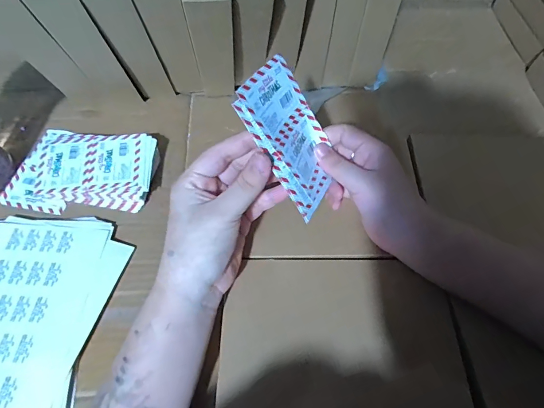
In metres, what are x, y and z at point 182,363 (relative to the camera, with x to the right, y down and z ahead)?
(-0.064, 0.116, 0.262)

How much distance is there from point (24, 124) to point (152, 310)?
337mm

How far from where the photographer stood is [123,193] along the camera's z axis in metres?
0.39

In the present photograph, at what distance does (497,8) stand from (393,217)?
0.54 metres

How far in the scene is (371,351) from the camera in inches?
11.36

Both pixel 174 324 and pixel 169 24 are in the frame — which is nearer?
pixel 174 324

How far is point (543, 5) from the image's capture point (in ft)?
1.61

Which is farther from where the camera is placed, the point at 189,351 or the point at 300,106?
the point at 300,106

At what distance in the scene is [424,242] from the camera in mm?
298

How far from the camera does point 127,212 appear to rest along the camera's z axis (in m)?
0.40

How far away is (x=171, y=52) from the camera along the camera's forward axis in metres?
0.47

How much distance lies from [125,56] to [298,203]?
0.32 metres

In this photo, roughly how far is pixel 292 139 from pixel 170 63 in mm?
266

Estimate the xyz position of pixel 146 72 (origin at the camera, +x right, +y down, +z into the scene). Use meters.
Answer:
(-0.162, -0.170, 0.471)

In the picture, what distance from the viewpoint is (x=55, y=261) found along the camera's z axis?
0.36m

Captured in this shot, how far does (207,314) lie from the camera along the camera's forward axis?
278mm

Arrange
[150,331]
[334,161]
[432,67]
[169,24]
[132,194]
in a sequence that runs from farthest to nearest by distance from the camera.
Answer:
[432,67], [169,24], [132,194], [334,161], [150,331]

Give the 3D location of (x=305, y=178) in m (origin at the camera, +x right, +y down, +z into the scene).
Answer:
(0.029, -0.021, 0.293)

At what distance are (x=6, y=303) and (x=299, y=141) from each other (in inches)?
12.02

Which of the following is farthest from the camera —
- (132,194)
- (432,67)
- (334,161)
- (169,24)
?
(432,67)

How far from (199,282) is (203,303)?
20mm

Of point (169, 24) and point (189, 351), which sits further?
point (169, 24)

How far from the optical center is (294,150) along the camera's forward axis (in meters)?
0.29
